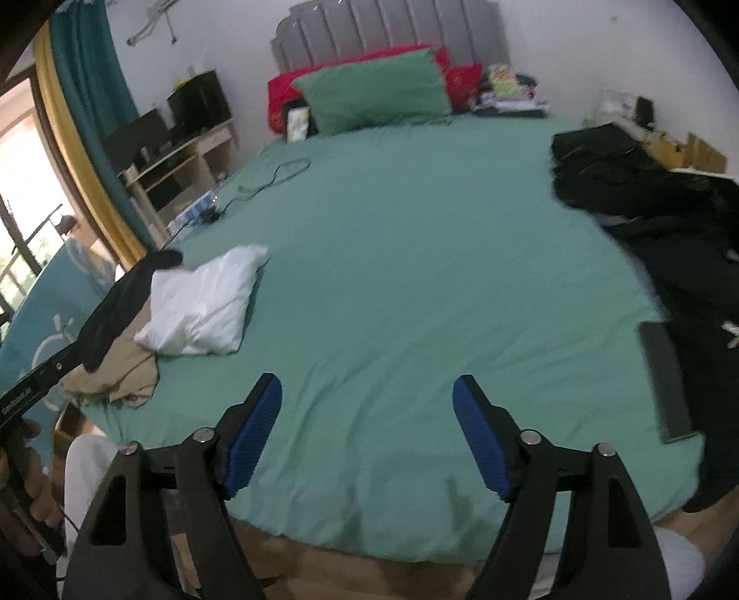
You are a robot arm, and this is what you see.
Question: Answer this for the image: the spot at <173, 120> closer to the camera than the spot at <363, 100>? Reply YES or NO.
Answer: NO

Question: The spot at <269, 543> closer than the spot at <190, 404>? Reply YES or NO.
Answer: YES

Question: From this vantage point, how far off is the spot at <237, 459>? [mm] Tell me briefly.
Answer: The camera sees the spot at <237, 459> at a depth of 66 mm.

Question: dist the spot at <269, 543> to the spot at <237, 459>? [mm] Tell me briefly.
Answer: A string stretched from the spot at <269, 543> to the spot at <237, 459> would measure 253 mm.

Question: Report the depth value at the spot at <223, 150>. [mm] Tell me briefly.
Answer: The spot at <223, 150> appears at a camera distance of 1657 mm.

